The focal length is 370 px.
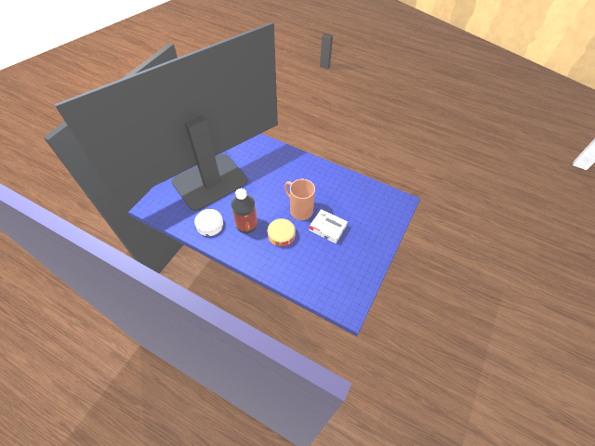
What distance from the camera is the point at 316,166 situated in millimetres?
1328

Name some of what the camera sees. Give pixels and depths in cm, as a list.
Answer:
- mug (297, 204): 113.4 cm
- monitor (180, 119): 102.4 cm
- can (208, 222): 114.8 cm
- box (328, 226): 115.7 cm

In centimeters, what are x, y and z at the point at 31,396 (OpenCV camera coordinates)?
(-109.9, 71.6, 153.9)

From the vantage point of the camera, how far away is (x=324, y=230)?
1.147 metres

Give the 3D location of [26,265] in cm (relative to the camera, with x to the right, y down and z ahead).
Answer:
(-135.7, 21.2, 186.7)

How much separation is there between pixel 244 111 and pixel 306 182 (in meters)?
0.290

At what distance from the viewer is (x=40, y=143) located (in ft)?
7.649

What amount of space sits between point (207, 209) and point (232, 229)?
0.102 metres

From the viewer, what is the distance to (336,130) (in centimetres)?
243.5

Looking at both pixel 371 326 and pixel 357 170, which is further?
pixel 357 170

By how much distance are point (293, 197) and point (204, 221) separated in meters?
0.287

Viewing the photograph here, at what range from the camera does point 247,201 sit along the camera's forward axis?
3.507 ft

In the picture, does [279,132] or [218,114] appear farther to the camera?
[279,132]

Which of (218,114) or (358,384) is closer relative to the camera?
(218,114)

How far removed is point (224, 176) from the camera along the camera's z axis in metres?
1.285

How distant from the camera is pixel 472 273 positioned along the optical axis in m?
1.878

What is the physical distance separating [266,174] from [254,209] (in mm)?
244

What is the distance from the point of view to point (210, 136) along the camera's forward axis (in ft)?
3.718
